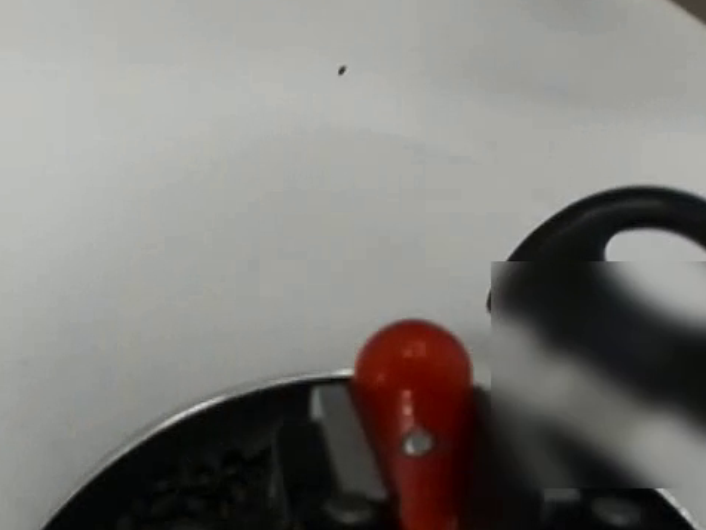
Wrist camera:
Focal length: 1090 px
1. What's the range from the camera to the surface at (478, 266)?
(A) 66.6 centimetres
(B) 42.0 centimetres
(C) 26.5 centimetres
B
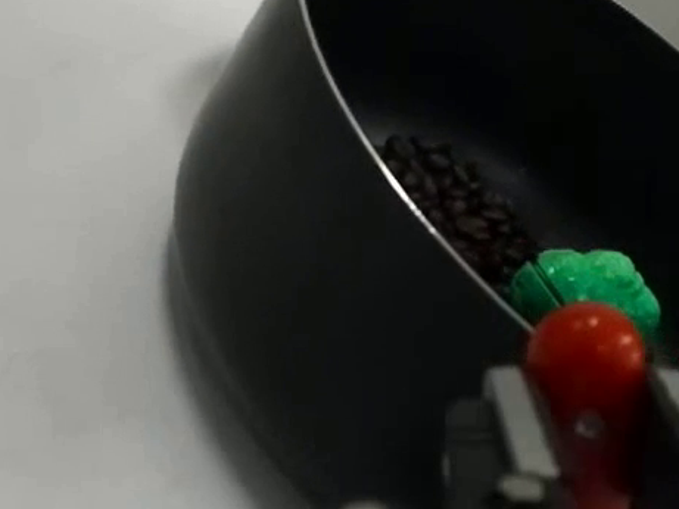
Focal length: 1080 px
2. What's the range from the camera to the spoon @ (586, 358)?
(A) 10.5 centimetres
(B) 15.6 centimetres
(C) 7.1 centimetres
B
